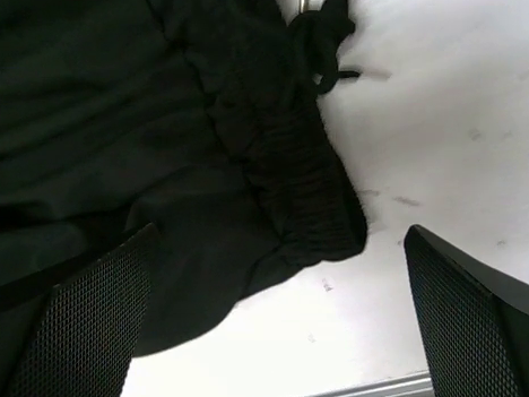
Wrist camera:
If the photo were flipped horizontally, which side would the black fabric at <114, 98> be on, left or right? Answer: right
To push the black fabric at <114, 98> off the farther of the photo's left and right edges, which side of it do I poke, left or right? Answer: left
